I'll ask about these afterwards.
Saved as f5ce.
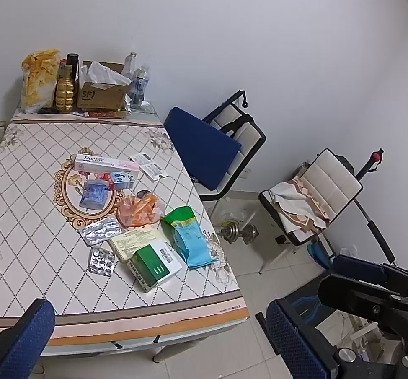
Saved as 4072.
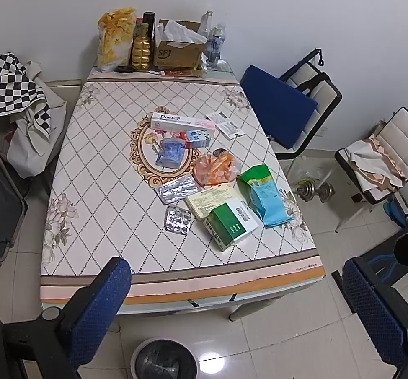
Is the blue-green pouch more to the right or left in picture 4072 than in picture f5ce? right
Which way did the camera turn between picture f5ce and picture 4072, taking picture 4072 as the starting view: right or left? right
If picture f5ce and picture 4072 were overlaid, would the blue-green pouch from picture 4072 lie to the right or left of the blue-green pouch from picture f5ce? right
